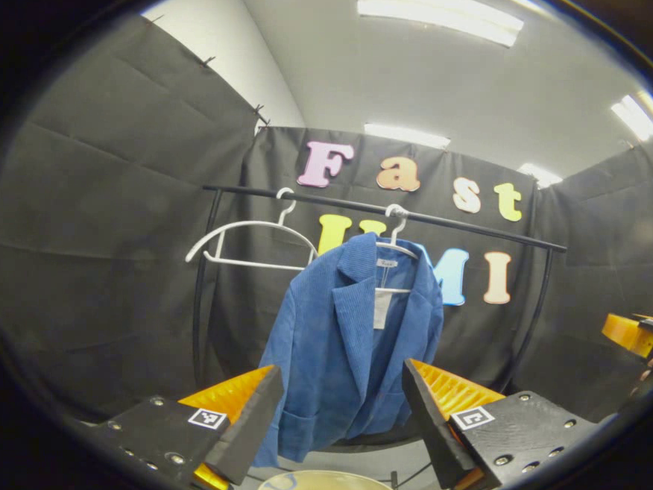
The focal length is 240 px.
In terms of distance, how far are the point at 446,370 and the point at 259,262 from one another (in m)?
1.191

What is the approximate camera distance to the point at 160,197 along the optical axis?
0.791m

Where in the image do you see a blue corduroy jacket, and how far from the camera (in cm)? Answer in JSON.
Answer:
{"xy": [347, 345], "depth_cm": 35.8}

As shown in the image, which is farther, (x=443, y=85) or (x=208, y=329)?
(x=443, y=85)

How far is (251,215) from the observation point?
1.227 metres

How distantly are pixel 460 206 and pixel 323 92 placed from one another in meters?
2.385

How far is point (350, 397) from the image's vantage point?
0.364 meters

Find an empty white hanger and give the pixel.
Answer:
[251, 241]

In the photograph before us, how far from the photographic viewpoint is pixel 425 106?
225.1 cm

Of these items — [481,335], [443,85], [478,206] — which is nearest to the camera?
[481,335]

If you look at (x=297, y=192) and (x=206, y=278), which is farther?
(x=297, y=192)

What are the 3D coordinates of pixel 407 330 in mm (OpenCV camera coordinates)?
(172, 210, 459)

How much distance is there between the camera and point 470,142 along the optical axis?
8.856 feet

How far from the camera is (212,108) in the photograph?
940 mm

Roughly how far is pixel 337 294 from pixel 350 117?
3.360 m

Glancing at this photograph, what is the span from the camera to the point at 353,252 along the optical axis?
0.407 m

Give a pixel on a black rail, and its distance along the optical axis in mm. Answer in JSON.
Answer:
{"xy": [382, 212], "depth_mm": 507}

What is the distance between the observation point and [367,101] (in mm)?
2437

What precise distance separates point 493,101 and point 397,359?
2.963 m

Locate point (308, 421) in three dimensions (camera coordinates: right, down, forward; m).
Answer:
(-0.041, 0.392, 0.340)
